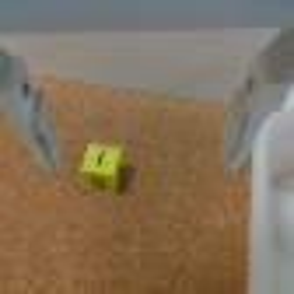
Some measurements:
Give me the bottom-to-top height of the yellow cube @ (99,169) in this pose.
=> 0.04 metres
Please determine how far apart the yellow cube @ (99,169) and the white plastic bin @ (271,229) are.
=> 0.17 metres
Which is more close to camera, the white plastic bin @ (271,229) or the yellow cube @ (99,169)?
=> The white plastic bin
